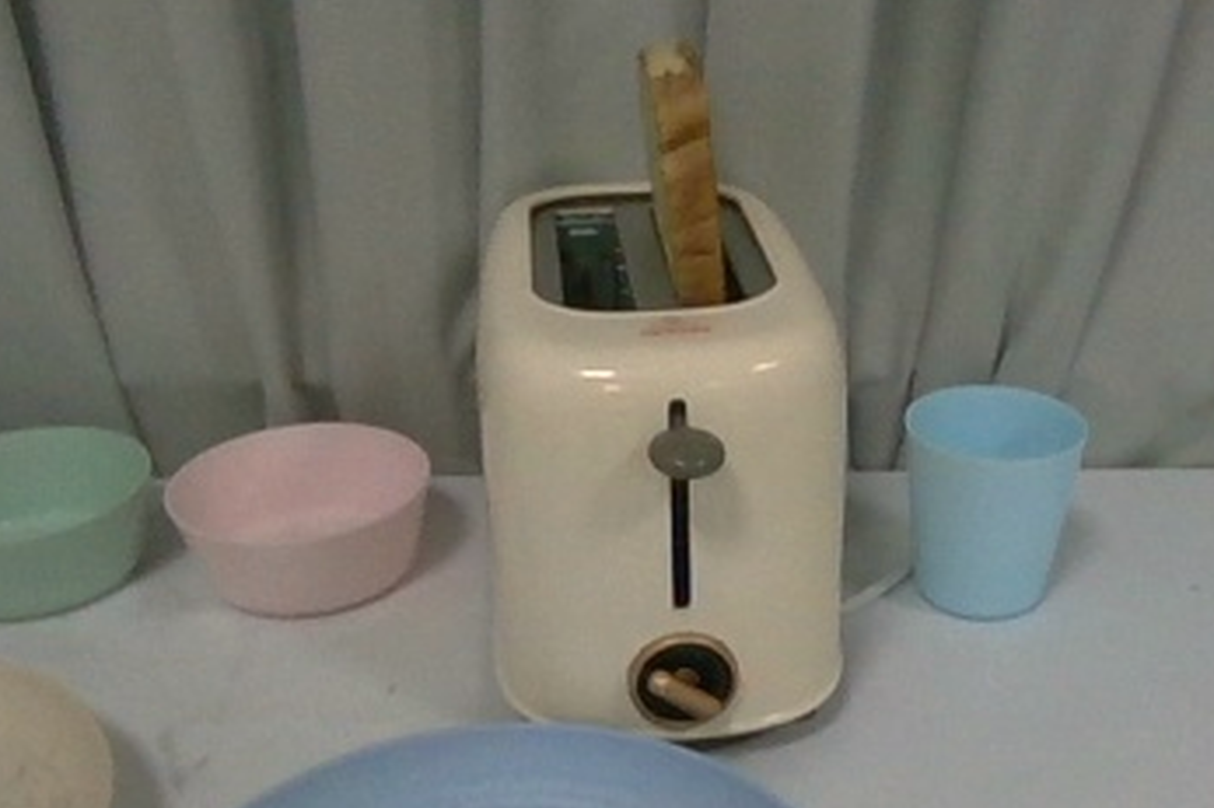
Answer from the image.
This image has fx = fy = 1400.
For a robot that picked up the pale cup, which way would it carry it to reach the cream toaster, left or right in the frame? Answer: Left.
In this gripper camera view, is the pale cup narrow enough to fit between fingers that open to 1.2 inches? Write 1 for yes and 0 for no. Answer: 0
